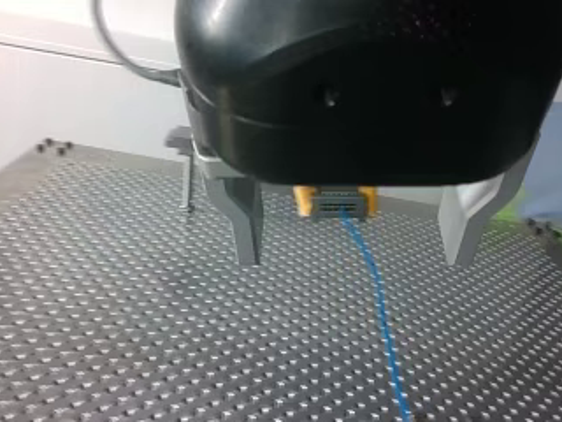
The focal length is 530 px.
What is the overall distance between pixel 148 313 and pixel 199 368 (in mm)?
89

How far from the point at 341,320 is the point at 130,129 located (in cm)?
93.9

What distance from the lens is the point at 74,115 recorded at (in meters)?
1.312

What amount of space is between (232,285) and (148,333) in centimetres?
11.2

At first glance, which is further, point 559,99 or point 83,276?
point 559,99

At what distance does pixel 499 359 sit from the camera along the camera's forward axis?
1.715 feet

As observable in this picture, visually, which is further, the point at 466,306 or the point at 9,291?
the point at 466,306

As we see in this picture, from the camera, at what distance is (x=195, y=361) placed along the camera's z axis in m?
0.463

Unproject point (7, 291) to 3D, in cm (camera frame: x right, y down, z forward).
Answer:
(-25.5, 7.5, 51.6)

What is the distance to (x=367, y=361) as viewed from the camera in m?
0.492

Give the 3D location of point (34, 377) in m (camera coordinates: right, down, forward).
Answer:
(-0.192, 0.130, 0.427)

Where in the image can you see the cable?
(380, 308)

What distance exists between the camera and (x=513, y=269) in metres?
0.696

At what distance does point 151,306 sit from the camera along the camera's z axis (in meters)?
0.524

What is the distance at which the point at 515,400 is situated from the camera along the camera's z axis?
0.472 m

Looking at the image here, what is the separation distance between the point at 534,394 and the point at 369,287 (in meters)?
0.202

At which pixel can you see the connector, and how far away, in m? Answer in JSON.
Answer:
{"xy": [334, 203], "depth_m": 0.423}

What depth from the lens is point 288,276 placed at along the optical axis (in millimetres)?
605

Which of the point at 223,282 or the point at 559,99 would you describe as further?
the point at 559,99
